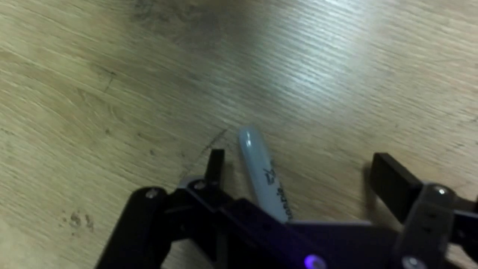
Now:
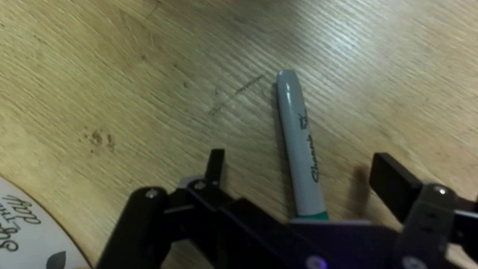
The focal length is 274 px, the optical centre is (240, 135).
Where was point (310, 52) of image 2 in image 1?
[269, 98]
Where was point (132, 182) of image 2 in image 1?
hidden
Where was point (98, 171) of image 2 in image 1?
[82, 253]
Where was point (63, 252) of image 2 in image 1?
out of view
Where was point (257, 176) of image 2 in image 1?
hidden
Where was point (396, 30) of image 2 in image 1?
[352, 59]
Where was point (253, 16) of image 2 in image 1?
[207, 70]
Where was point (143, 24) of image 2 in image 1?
[101, 98]
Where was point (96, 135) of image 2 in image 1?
[74, 217]
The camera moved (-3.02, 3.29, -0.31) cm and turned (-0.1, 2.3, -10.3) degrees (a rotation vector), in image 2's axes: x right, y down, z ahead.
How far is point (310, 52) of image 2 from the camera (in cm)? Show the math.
Match in image 1: (269, 98)
Lens distortion: small
Corrected for the turn = (269, 98) rotated by (0.1, -2.3, 10.3) degrees = (264, 102)
Shift in y = 102 − 52 = 50 px
Pixels from centre = 102 − 135 = -33 px
Depth = (focal length × move down − pixels from centre × move ahead) ÷ shift = (274 × 3.29 − (-33) × (-0.31)) ÷ 50 = (901.46 − 10.23) ÷ 50 = 891.23 ÷ 50 = 17.8 cm
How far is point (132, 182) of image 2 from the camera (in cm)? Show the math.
Match in image 1: hidden, so can't triangulate
Depth by eye ≈ 17.5 cm
